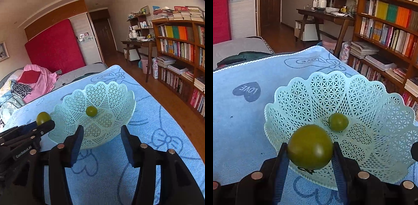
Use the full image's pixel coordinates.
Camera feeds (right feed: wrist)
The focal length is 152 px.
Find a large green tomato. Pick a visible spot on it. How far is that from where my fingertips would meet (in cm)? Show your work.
Where the fingertips would meet: at (309, 147), depth ≈ 13.1 cm
Large green tomato: at (310, 146), depth ≈ 10.0 cm
Forward = object depth - fingertip depth = 10.0 - 13.1 = -3.1 cm
Right of the fingertips ≈ 0.1 cm
Down from the fingertips ≈ -0.9 cm
Straight-line distance = √(forward² + right² + down²) = √((-3.1)² + 0.1² + (-0.9)²) = 3.2 cm
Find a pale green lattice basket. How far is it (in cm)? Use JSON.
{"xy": [383, 118], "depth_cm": 23.3}
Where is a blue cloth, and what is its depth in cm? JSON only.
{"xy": [218, 118], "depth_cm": 24.2}
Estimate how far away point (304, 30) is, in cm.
248.0
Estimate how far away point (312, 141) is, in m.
0.102
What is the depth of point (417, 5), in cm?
75.9
